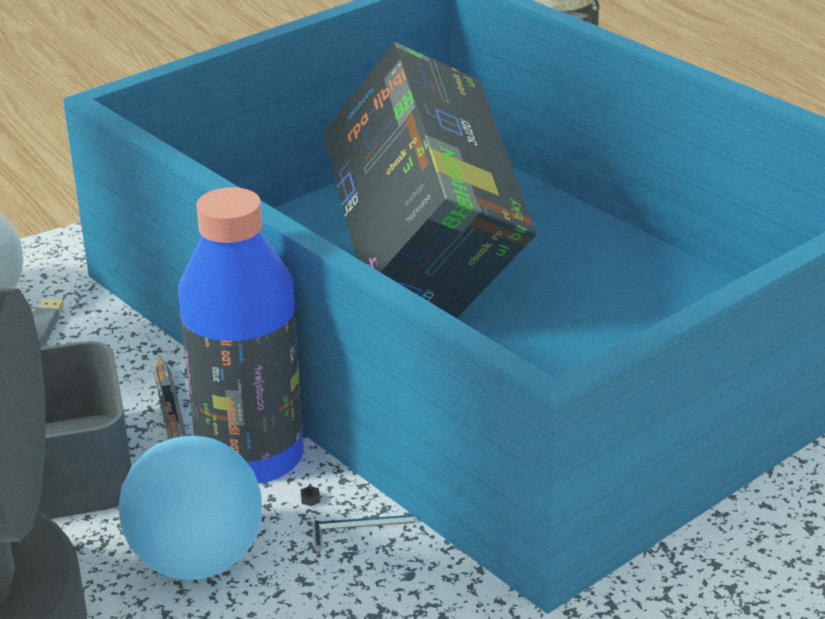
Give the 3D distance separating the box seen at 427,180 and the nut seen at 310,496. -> ~7.3in
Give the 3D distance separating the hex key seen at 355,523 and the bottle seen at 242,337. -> ~4.2in
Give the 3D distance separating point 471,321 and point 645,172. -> ~6.2in
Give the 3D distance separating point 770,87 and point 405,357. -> ~96.7in
